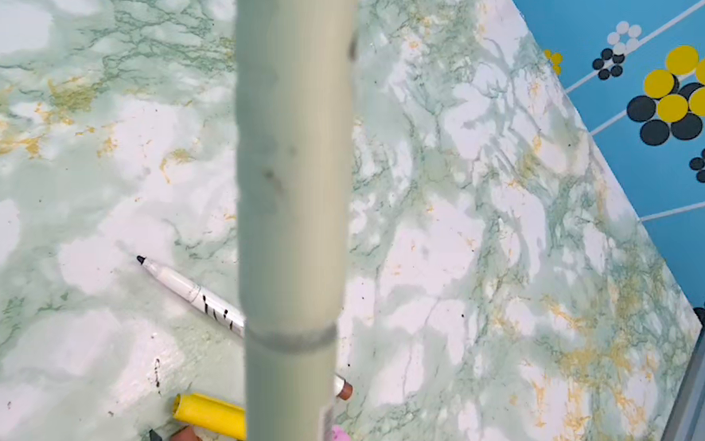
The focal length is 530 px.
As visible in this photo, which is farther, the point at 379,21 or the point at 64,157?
the point at 379,21

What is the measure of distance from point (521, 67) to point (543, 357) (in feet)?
0.946

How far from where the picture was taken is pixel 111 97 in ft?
0.874

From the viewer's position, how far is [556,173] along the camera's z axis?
1.782 feet

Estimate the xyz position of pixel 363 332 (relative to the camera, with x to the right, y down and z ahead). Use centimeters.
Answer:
(0.5, 6.2, 31.9)

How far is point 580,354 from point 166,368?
0.348 meters

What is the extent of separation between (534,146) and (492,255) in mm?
152

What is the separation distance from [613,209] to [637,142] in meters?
0.111

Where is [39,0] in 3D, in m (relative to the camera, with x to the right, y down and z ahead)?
(-0.161, -0.105, 0.259)

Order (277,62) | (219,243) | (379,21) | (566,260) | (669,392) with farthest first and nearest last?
(669,392)
(566,260)
(379,21)
(219,243)
(277,62)

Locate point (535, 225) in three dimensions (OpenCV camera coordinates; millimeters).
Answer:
(152, 6, 485)

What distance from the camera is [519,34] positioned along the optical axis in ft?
1.986

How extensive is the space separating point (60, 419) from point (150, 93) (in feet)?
0.538

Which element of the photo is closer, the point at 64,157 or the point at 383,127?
the point at 64,157

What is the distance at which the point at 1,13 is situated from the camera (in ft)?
0.800

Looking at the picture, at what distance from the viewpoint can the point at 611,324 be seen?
506 mm

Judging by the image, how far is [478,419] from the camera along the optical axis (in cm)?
35.5

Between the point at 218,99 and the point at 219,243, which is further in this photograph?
the point at 218,99

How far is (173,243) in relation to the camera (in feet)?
0.854

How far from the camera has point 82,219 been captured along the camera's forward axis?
234mm

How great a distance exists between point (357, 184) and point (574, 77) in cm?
42.2

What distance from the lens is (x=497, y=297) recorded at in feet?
1.361

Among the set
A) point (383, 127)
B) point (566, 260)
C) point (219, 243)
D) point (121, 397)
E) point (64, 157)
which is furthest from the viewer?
point (566, 260)
